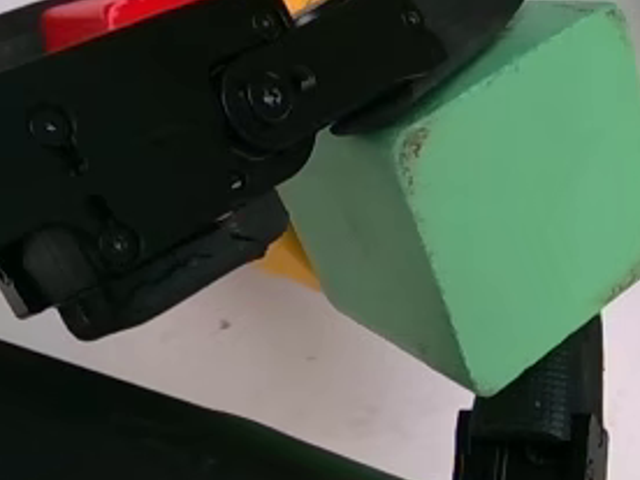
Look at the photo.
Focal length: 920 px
1. Is distance camera to the spot at pixel (230, 390) smaller than 0.7 metres? Return a boolean.
true
2. the camera and the spot at pixel (379, 362) more than 0.6 metres apart? Return a boolean.
false
3. Estimate the camera's range to the spot at pixel (617, 397). [m] Roughly is fine.
0.42 metres
4. What's the spatial distance between the spot at pixel (281, 418) and the spot at pixel (214, 365) (m)? Roughly is fine.
0.04 metres
5. Could you estimate how far the spot at pixel (281, 418) is from the camera (m)? Roughly is fine.
0.31 metres
6. Distance, the spot at pixel (617, 397) to the spot at pixel (379, 362) (m)? Roughly is fine.
0.15 metres
